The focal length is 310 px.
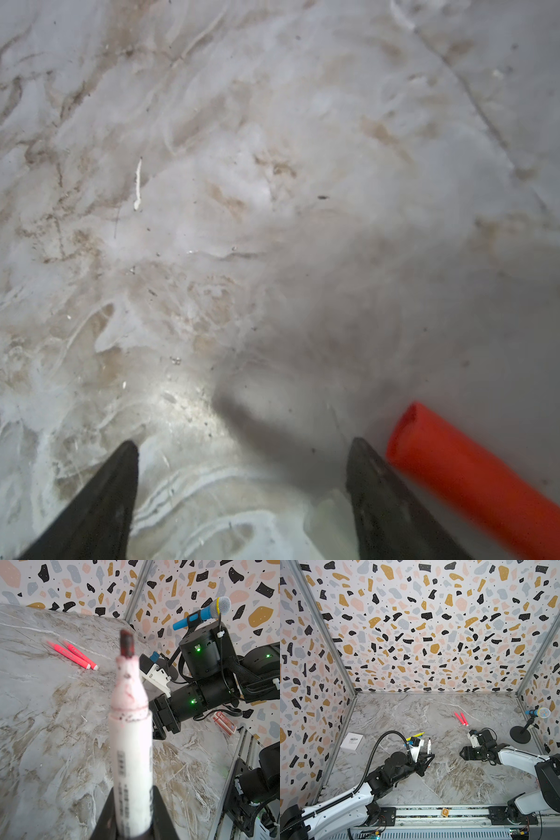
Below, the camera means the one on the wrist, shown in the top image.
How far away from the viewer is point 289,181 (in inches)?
4.13

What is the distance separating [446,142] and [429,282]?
3.6 cm

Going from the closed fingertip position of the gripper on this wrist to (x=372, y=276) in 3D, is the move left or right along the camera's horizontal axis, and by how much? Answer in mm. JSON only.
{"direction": "right", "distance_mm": 38}

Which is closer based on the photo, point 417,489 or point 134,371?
point 417,489

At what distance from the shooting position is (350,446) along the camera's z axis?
9.8 cm

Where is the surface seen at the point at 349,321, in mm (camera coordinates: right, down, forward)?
(21, 12, 101)

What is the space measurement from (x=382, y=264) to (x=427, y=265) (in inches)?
0.46

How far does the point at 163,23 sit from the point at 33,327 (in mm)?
138

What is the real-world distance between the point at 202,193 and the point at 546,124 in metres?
0.10

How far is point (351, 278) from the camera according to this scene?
0.10 m

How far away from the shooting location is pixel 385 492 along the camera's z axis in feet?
0.25

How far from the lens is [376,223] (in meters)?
0.10

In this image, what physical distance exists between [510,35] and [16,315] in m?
0.21

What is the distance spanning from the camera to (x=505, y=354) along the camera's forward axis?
0.09m

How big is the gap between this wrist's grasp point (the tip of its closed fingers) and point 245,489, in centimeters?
2.5

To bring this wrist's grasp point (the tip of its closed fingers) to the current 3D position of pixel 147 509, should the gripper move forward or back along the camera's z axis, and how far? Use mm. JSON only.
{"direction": "forward", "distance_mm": 27}

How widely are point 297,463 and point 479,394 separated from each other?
0.187ft

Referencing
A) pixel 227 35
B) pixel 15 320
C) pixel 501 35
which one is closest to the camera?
pixel 501 35

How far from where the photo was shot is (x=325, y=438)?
0.10 metres

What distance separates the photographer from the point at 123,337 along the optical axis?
12.4cm

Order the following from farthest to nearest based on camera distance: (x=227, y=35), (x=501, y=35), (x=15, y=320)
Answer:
(x=15, y=320), (x=227, y=35), (x=501, y=35)

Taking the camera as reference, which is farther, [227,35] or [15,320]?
[15,320]

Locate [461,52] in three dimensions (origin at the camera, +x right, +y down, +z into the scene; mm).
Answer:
(49, -58, 92)

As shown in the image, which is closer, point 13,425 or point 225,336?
point 225,336

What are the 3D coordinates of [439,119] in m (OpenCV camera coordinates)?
(0.044, -0.042, 0.094)

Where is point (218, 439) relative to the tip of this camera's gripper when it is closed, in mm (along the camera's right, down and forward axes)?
(-12, 4, 18)

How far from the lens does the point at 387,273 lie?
0.320 ft
